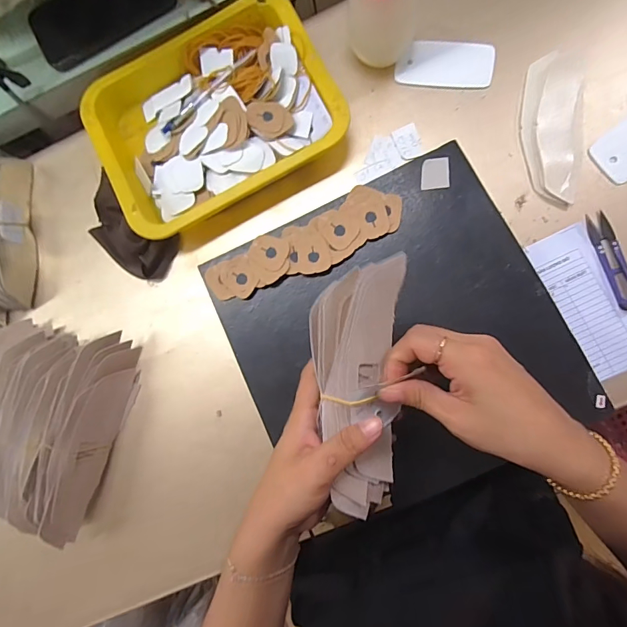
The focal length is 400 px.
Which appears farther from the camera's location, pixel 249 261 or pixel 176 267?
pixel 176 267

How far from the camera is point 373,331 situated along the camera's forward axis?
28.8 centimetres

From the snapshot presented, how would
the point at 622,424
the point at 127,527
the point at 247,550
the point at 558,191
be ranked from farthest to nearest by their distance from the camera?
the point at 622,424, the point at 127,527, the point at 558,191, the point at 247,550

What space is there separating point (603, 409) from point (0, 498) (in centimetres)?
57.1

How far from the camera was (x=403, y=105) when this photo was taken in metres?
0.435

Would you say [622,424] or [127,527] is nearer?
[127,527]

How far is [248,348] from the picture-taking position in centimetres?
40.6

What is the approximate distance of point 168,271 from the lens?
45.6 centimetres

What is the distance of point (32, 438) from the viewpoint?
1.276 feet

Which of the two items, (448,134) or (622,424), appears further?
(622,424)

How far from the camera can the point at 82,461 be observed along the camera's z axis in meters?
0.403

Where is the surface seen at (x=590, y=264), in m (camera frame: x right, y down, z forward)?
(0.277, -0.049, 0.387)

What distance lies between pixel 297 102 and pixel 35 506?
48.1 cm

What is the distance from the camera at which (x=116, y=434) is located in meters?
0.435

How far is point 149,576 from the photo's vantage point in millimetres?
423

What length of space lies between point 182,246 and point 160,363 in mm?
134

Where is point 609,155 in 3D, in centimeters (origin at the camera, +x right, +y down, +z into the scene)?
(30.2, -16.1, 39.5)

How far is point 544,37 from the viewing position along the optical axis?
0.416 m

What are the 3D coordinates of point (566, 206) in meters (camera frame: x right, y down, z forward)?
(0.258, -0.109, 0.396)

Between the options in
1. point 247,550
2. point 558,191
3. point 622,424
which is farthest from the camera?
point 622,424

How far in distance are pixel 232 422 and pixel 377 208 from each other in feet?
0.888

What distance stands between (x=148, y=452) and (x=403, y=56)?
20.17 inches

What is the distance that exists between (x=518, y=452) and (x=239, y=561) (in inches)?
7.98
